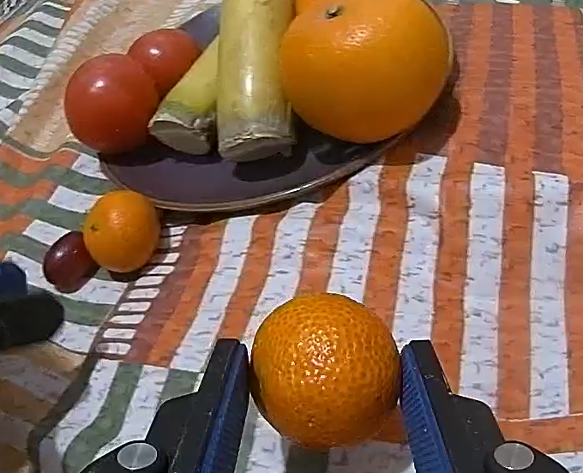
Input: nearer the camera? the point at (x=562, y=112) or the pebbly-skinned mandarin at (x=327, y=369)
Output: pebbly-skinned mandarin at (x=327, y=369)
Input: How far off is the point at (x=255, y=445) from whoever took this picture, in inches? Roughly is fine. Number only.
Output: 6
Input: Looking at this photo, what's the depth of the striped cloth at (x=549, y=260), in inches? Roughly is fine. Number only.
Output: 7
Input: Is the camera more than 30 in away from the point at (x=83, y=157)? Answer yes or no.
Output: No
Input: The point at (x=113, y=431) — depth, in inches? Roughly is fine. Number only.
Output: 7
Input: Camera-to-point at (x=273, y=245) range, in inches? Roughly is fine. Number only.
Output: 8
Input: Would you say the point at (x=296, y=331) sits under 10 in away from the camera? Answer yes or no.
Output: Yes
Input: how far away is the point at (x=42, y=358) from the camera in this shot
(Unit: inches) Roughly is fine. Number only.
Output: 8
